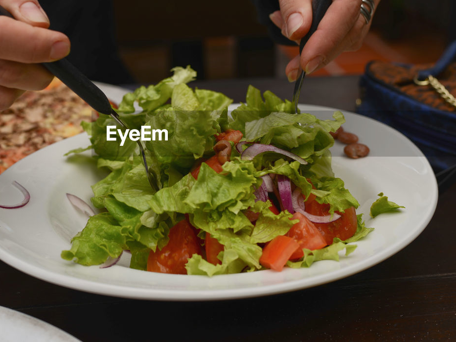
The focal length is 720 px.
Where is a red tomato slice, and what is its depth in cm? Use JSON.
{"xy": [175, 250], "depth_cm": 41.8}
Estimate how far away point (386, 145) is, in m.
0.512
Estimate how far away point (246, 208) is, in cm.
41.4
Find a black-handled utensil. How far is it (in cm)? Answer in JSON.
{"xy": [72, 80], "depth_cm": 40.3}
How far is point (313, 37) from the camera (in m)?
0.485
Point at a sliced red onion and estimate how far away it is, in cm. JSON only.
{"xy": [267, 148], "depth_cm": 44.3}
